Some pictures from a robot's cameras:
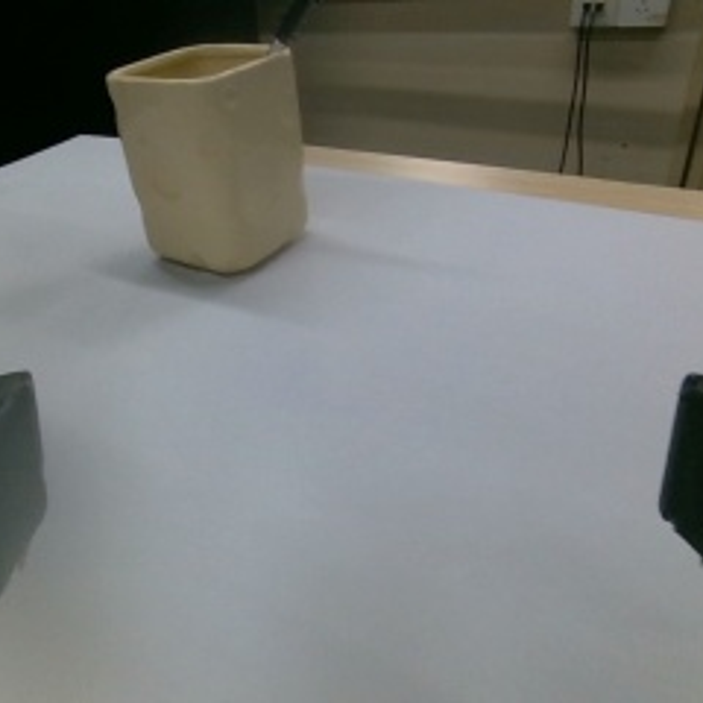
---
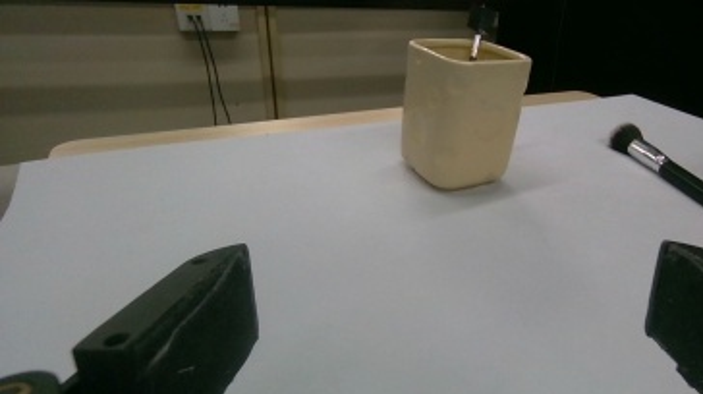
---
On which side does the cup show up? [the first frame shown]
Left
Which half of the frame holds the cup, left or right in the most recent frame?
Right
